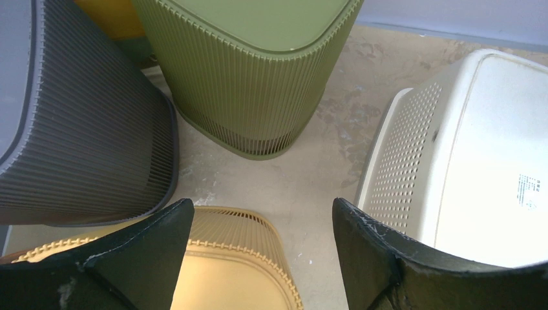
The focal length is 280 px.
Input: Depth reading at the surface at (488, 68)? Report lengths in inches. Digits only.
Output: 14.0
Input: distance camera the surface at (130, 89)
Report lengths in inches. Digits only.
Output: 12.7
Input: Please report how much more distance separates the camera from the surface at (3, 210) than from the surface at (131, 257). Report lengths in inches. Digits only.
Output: 5.4
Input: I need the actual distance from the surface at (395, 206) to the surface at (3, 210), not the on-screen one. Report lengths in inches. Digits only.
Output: 16.1
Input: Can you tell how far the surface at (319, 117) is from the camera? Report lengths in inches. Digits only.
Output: 20.7
